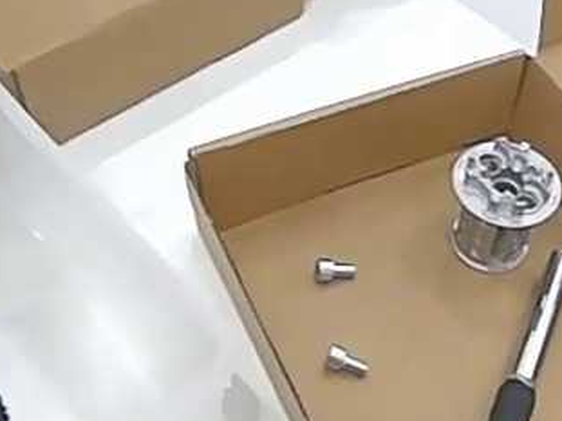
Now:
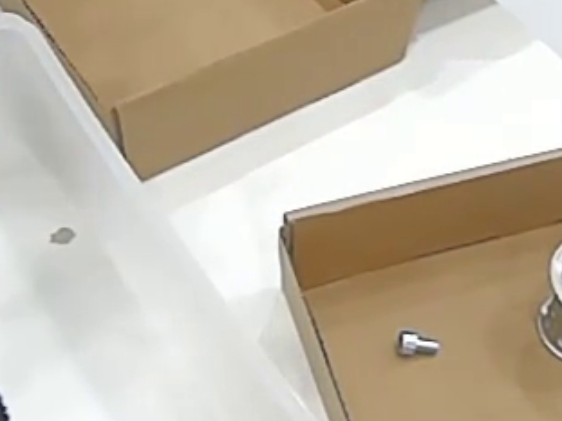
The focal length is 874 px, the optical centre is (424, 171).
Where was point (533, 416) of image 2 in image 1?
[454, 324]
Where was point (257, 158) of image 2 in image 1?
[167, 115]
